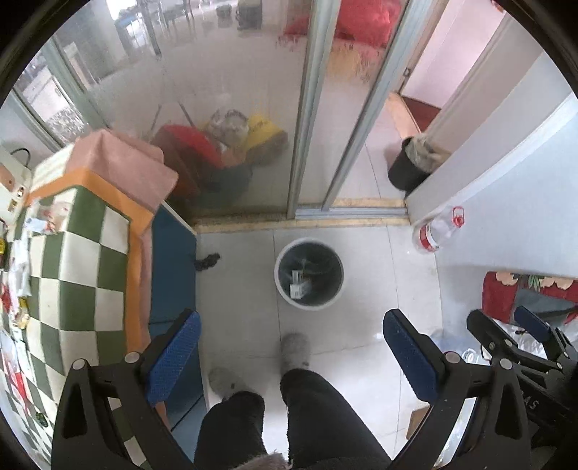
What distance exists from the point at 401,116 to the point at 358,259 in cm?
126.1

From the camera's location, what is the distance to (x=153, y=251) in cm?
50.5

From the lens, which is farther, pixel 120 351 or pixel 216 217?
pixel 216 217

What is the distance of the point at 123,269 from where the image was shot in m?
0.336

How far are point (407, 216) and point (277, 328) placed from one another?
91.9 centimetres

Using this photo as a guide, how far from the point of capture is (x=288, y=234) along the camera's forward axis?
1.035 m

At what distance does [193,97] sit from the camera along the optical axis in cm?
37.0

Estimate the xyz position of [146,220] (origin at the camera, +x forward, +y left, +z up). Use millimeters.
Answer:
(401, 310, 56)

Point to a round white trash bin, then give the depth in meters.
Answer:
[280,286], 0.717 meters

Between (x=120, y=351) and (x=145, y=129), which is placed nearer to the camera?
(x=120, y=351)

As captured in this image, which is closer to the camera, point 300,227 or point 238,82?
point 238,82

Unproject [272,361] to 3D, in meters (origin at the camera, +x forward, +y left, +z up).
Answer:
(0.878, 0.076, -0.510)

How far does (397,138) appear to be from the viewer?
1.274m

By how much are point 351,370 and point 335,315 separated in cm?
28.4

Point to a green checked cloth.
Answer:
(83,260)

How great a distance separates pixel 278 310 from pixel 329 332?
254 mm

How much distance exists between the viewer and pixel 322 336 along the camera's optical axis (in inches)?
36.45

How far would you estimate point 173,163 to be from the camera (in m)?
0.591

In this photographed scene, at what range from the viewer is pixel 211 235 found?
3.285 ft
